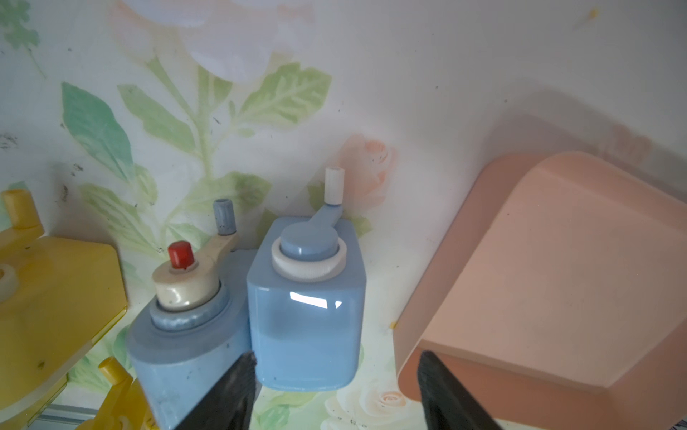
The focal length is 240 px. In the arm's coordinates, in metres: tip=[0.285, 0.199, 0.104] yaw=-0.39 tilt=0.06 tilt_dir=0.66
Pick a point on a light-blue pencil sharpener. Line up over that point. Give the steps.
Light-blue pencil sharpener: pixel (306, 273)
Going straight down, the gripper lands at: (338, 331)
Error right in the picture ≈ -0.013 m
Error up in the picture ≈ 0.024 m
Picture right, in the arm's axes = (cos(yaw), sin(yaw)) = (cos(-0.39), sin(-0.39)) = (0.925, -0.380)
Picture up, in the arm's axes = (-sin(yaw), cos(yaw)) = (0.380, 0.925)
Move = error right × picture right + error up × picture up = -0.013 × (0.925, -0.380) + 0.024 × (0.380, 0.925) = (-0.003, 0.027) m
New position = tip + move = (0.285, 0.199) + (-0.003, 0.027) = (0.282, 0.226) m
Distance to move = √((-0.003)² + 0.027²) = 0.027 m
Lined up already (within 0.02 m)? 0.027 ≥ 0.02, so no
